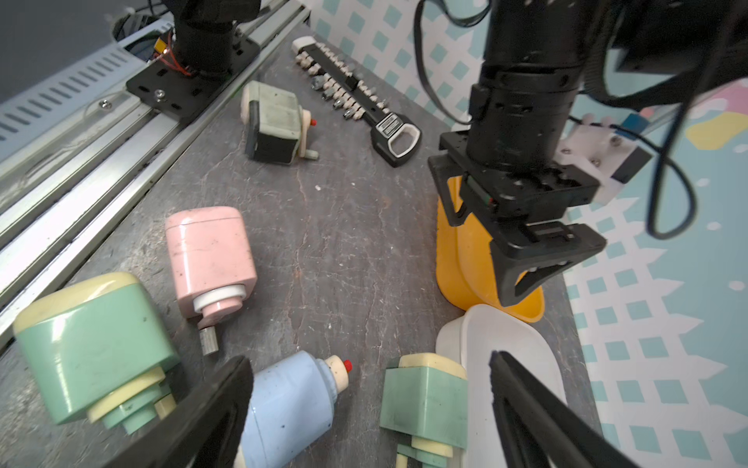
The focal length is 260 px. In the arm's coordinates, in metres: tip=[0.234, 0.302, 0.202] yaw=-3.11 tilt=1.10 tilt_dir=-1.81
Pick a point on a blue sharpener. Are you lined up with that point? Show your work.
Blue sharpener: at (292, 405)
Spot straight below the gripper: (293, 388)
Gap right in the picture ≈ 0.001 m
Gap up in the picture ≈ -0.009 m
Picture right, in the arm's axes = (cos(yaw), sin(yaw)) = (cos(-3.11), sin(-3.11)) = (-1.000, -0.032)
Picture up, in the arm's axes = (-sin(yaw), cos(yaw)) = (0.032, -1.000)
Move = gap right × picture right + gap up × picture up = 0.001 × (-1.000, -0.032) + (-0.009) × (0.032, -1.000) = (-0.001, 0.009) m
Target = tip + move = (0.234, 0.302) + (-0.001, 0.009) = (0.233, 0.311) m
Distance to move = √((-0.001)² + 0.009²) = 0.009 m
Lined up (within 0.02 m)? 0.009 < 0.02, so yes
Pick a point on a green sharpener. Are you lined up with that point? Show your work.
Green sharpener: at (421, 401)
Spot straight below the gripper: (293, 388)
Gap right in the picture ≈ 0.117 m
Gap up in the picture ≈ -0.005 m
Picture right, in the arm's axes = (cos(yaw), sin(yaw)) = (cos(-3.11), sin(-3.11)) = (-1.000, -0.032)
Picture up, in the arm's axes = (-sin(yaw), cos(yaw)) = (0.032, -1.000)
Move = gap right × picture right + gap up × picture up = 0.117 × (-1.000, -0.032) + (-0.005) × (0.032, -1.000) = (-0.117, 0.001) m
Target = tip + move = (0.234, 0.302) + (-0.117, 0.001) = (0.117, 0.303) m
Distance to move = √((-0.117)² + 0.001²) = 0.117 m
Lined up (within 0.02 m)? 0.117 ≥ 0.02, so no
